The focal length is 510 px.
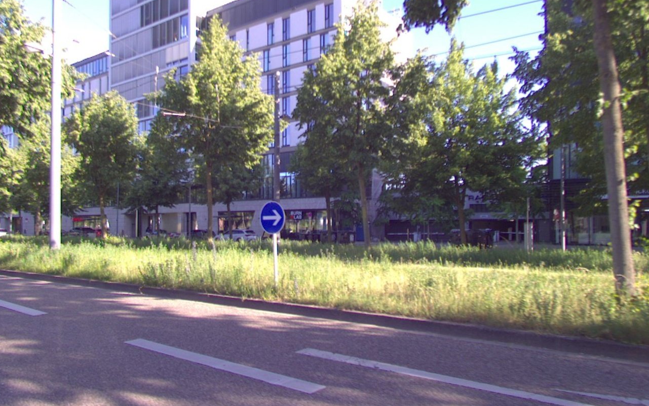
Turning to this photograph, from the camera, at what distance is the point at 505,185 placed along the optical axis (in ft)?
95.0

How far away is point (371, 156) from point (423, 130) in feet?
12.9

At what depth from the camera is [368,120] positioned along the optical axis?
23485 millimetres

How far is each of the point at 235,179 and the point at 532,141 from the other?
71.7 ft

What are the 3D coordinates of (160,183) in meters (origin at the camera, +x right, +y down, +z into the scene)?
(-15.42, -1.81, 46.34)

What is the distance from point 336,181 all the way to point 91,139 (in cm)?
1645

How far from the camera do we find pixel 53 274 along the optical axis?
511 inches

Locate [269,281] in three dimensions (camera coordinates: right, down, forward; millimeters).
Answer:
(-1043, 1439, 9473)

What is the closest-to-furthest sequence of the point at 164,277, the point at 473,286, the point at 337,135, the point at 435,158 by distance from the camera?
the point at 473,286
the point at 164,277
the point at 337,135
the point at 435,158

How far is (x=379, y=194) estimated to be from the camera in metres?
57.9

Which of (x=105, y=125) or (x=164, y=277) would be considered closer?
(x=164, y=277)

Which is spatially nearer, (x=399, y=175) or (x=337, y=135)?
(x=337, y=135)

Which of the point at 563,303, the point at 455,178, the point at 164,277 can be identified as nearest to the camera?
the point at 563,303

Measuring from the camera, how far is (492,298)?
6.76 metres

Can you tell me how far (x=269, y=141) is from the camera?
28.1 meters

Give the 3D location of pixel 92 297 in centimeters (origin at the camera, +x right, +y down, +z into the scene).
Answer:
(-481, 190, 1009)

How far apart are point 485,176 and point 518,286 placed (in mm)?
24370

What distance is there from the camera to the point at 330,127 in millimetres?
22517

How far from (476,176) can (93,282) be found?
2229 centimetres

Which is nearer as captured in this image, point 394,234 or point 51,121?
point 51,121

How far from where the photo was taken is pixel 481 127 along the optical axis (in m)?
31.0

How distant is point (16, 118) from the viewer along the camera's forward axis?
1700 centimetres

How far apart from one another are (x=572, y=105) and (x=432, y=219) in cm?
3067
